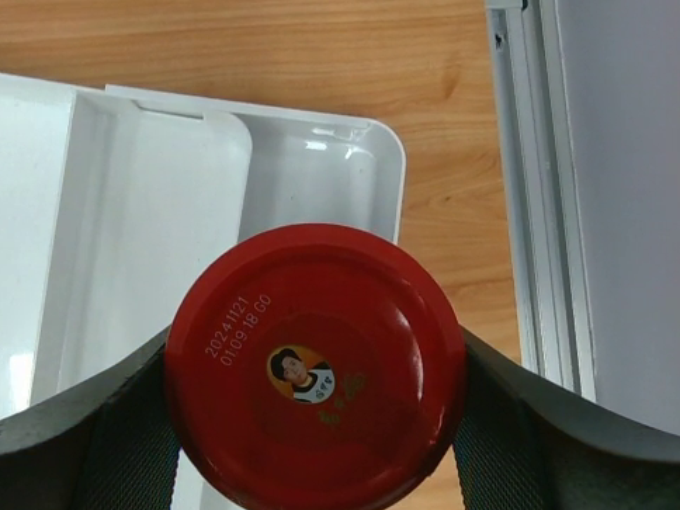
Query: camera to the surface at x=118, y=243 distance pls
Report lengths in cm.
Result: 26.8 centimeters
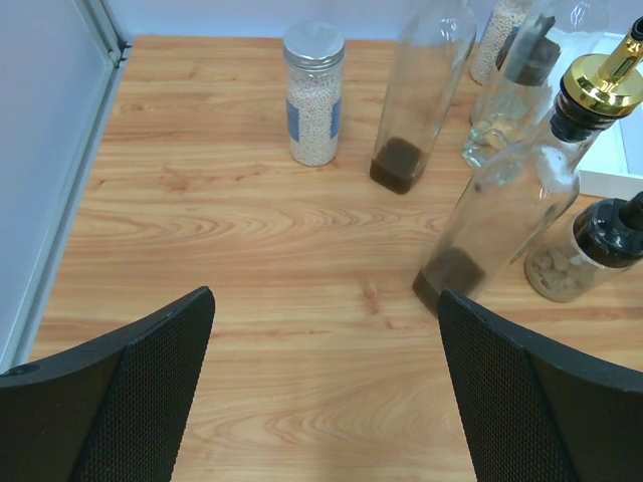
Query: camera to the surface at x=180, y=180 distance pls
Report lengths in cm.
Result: 46.1 centimeters
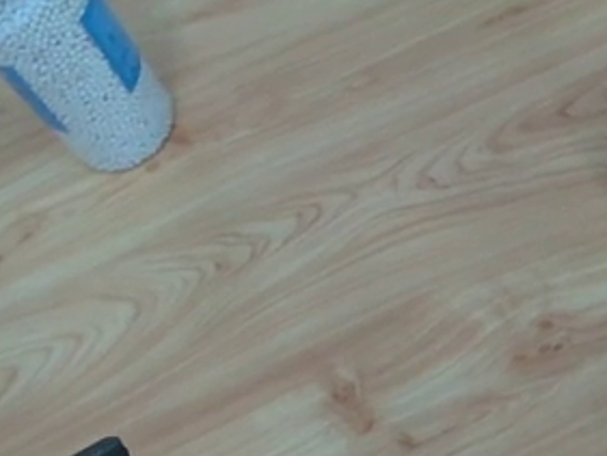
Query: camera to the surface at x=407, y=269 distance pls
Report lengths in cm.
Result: 38.8 centimeters
